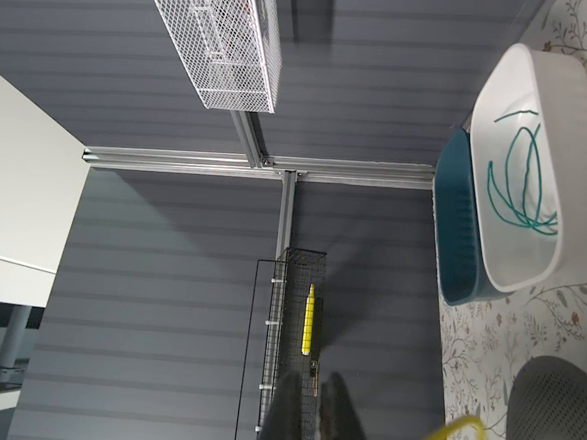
Prompt: Seen from the wrist camera, if a straight sideways move brings the gripper against the grey perforated spool near (566, 426), which side of the grey perforated spool near (566, 426), right or left, stays untouched?
A) left B) right
Response: B

Prompt: If the grey perforated spool near (566, 426) is the target, is a leftward correction in the camera view the wrong move?
A) no B) yes
Response: B

